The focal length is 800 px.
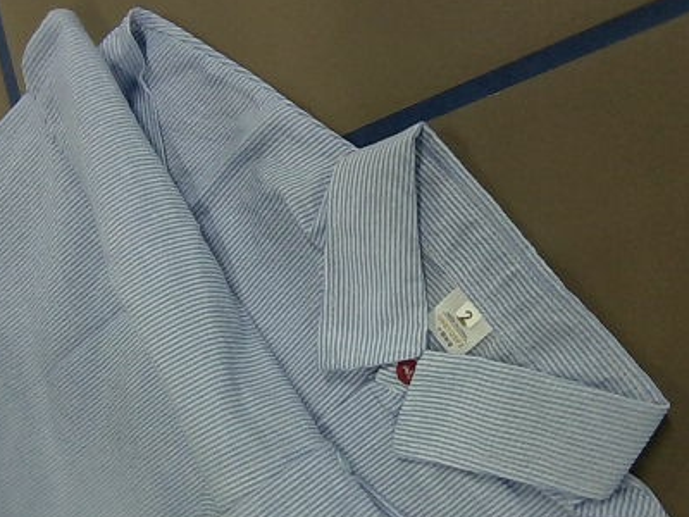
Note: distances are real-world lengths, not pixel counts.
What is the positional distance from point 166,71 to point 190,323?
0.139m

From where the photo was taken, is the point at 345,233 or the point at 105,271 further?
the point at 105,271

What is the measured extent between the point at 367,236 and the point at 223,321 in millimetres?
86

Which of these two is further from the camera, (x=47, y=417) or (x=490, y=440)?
(x=47, y=417)

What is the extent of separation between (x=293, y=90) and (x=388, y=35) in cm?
5.5

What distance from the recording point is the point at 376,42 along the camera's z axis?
386mm

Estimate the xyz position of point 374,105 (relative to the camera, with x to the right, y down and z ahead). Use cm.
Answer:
(1.4, -7.2, 38.5)

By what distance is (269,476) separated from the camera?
1.205 ft

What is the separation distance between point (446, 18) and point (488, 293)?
0.417 ft

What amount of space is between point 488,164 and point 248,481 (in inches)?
7.22

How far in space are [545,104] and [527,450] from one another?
14.9 cm

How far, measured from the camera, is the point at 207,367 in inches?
15.29

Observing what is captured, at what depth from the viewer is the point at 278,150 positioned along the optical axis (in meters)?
0.397

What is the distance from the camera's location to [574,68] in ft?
1.136

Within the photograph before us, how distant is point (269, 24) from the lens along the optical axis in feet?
1.350

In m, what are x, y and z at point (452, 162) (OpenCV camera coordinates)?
(0.048, -0.042, 0.359)

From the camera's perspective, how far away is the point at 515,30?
0.358 m

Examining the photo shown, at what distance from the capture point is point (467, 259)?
35.6cm

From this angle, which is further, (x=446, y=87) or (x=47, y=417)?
(x=47, y=417)

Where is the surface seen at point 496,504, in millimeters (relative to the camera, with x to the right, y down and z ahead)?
(67, 107, 342)

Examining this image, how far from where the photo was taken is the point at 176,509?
1.332 feet

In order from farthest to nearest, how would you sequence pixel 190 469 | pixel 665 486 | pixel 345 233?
pixel 190 469, pixel 345 233, pixel 665 486

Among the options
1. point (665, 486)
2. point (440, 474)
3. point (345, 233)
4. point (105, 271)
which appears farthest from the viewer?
point (105, 271)
